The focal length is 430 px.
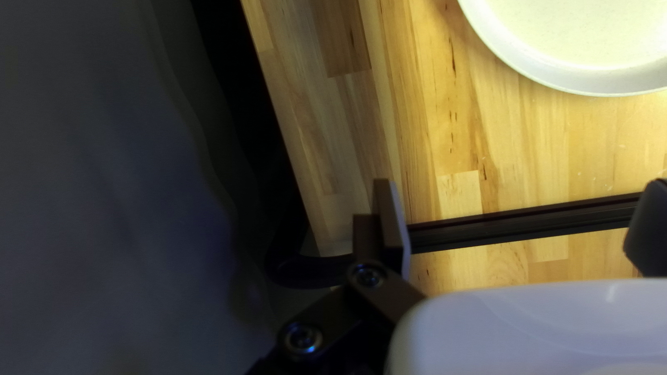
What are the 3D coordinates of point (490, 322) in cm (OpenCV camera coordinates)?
(2.7, 2.3, 7.2)

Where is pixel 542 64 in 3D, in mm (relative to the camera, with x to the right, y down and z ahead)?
(148, -87, 304)

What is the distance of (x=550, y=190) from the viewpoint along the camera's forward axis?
1.165ft

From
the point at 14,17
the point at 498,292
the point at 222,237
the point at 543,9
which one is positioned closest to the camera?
the point at 498,292

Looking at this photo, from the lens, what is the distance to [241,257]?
468 mm

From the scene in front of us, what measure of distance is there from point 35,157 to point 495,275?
37.5 cm

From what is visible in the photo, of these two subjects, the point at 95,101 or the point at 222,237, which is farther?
the point at 222,237

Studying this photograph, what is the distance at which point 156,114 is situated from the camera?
37.2 centimetres

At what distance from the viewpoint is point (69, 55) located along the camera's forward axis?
0.969ft

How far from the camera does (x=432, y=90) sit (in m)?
0.329

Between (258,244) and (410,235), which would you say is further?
(258,244)

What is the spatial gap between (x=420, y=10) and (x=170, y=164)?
0.795ft

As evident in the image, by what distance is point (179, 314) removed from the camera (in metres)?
0.362

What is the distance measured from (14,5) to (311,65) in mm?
189

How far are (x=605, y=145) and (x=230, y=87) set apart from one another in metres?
0.357

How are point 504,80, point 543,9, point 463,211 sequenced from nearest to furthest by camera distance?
1. point 543,9
2. point 504,80
3. point 463,211

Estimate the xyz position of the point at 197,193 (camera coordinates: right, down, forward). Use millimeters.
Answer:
(-130, 6, 411)

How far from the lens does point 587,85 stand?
11.74 inches

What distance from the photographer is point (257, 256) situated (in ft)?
1.630

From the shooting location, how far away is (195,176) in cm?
41.1

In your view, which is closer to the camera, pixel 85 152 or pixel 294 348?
pixel 294 348

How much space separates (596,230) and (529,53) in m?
0.154

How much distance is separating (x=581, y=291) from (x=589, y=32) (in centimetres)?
28.6
